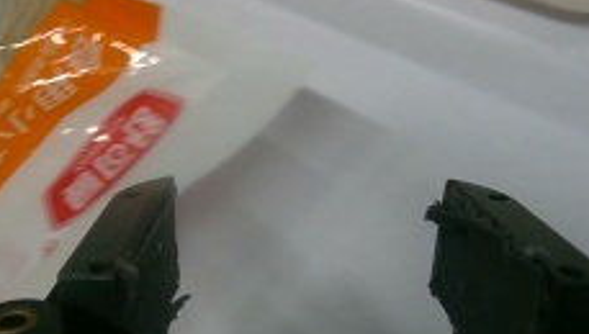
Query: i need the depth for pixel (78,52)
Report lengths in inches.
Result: The depth is 6.7 in.
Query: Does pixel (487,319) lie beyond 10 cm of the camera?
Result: No
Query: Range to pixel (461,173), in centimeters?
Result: About 14.8 cm.
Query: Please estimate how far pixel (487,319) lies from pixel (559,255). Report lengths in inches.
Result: They're about 0.6 in apart.
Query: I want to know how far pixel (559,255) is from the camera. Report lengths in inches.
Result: I'd say 3.0 in.
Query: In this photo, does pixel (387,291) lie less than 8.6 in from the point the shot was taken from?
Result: Yes
